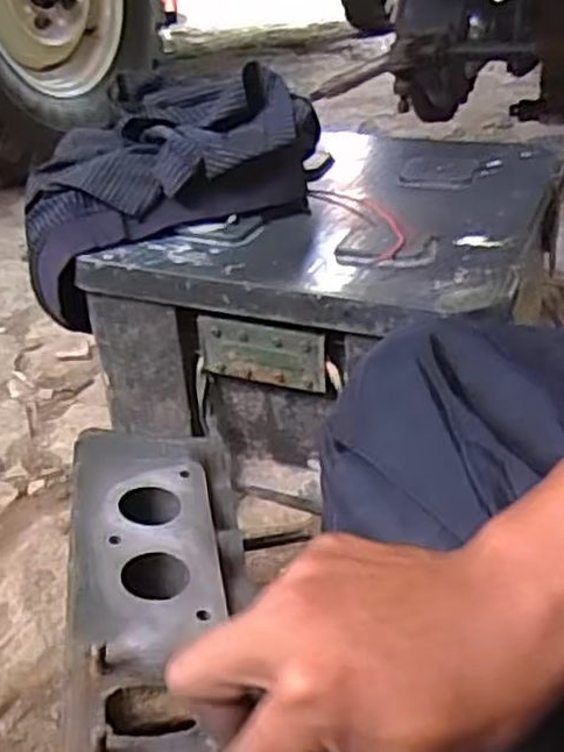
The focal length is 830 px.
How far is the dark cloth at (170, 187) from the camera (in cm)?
81.0
